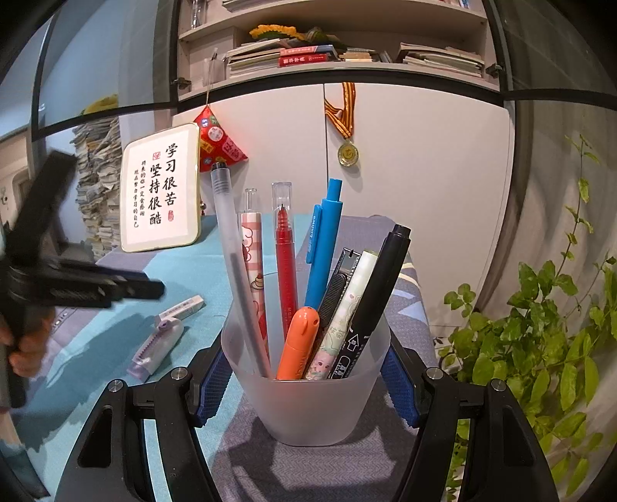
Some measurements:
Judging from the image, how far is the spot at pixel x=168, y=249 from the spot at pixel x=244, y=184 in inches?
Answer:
14.3 in.
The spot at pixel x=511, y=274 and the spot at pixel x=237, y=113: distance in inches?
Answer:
38.4 in.
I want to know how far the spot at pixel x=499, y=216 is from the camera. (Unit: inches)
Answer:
20.2 in.
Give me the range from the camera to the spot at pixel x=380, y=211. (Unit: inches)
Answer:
24.2 in.
